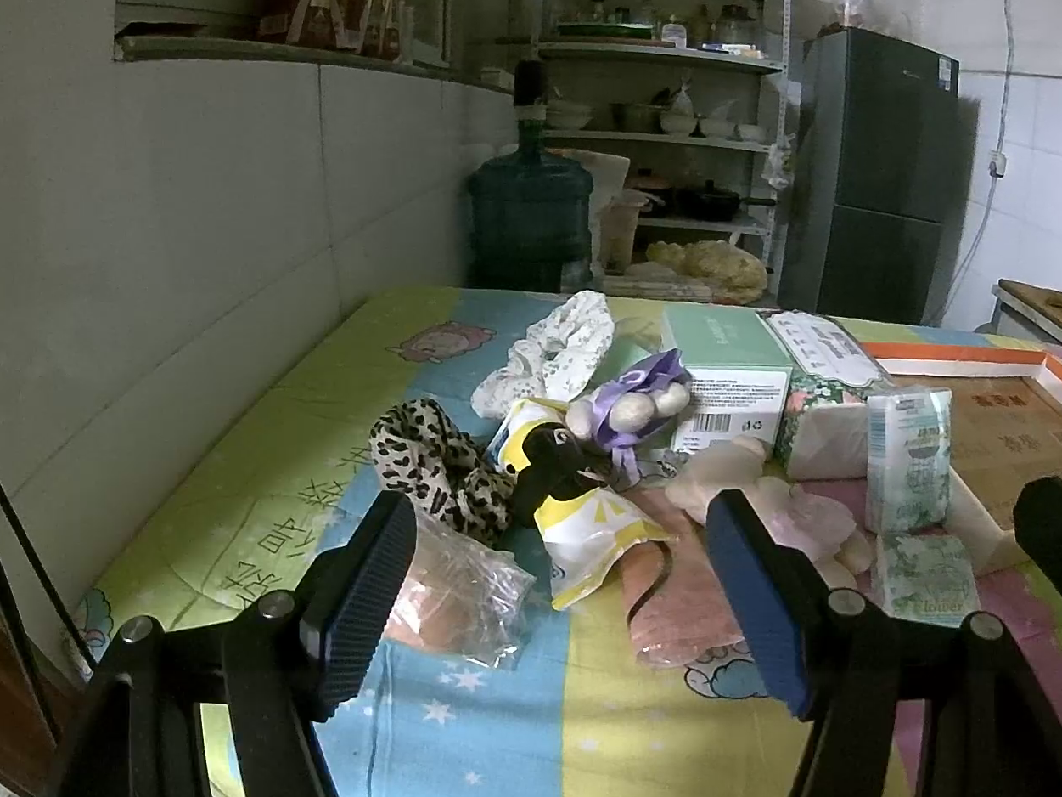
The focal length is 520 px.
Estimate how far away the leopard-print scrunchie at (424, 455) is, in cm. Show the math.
Actual size ≈ 7.8 cm
Edges: (381, 416), (500, 534)
Size in pixels = √((500 − 381)² + (534 − 416)²) = 168 px
Depth = focal length × actual size / size in pixels = 520 × 7.8 / 168 = 24.1 cm
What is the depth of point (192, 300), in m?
0.275
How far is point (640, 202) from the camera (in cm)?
148.5
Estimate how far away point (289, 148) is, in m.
0.379
